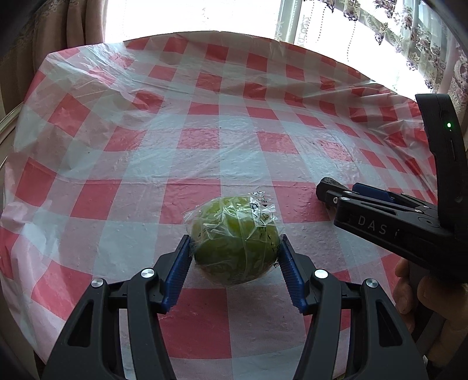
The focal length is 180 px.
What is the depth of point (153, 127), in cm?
25.4
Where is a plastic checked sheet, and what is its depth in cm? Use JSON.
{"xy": [130, 134], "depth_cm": 23.4}
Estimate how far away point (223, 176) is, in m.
0.195
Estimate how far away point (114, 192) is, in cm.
16.3
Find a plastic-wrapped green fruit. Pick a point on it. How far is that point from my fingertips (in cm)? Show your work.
Where the fingertips would meet: pixel (234, 241), depth ≈ 13.1 cm
Plastic-wrapped green fruit: pixel (236, 247), depth ≈ 9.0 cm
Ahead = object depth - fingertip depth = 9.0 - 13.1 = -4.1 cm
Right of the fingertips ≈ 0.1 cm
Down from the fingertips ≈ -0.7 cm
Distance = √(ahead² + right² + down²) = √((-4.1)² + 0.1² + (-0.7)²) = 4.2 cm
